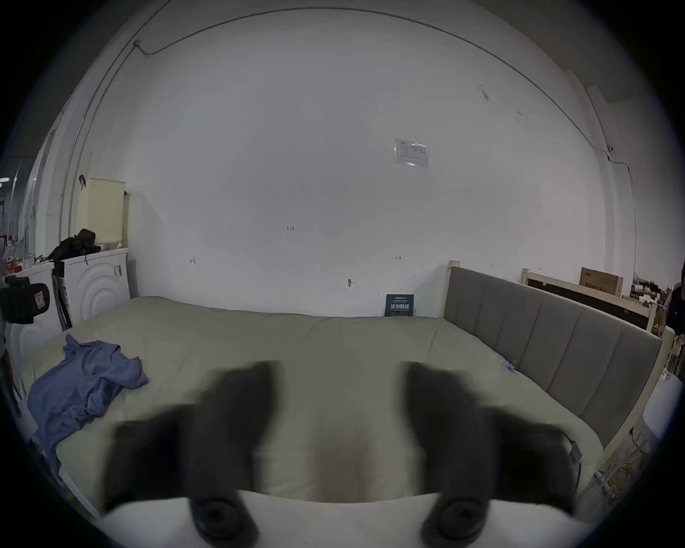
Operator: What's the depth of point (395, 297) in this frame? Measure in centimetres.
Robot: 116.7 centimetres.
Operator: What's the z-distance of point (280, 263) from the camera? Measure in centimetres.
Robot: 107.6 centimetres.
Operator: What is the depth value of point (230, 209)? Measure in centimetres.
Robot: 99.4 centimetres.
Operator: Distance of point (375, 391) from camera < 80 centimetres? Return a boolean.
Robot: True
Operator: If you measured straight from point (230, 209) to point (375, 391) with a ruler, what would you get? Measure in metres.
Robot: 1.116 metres.
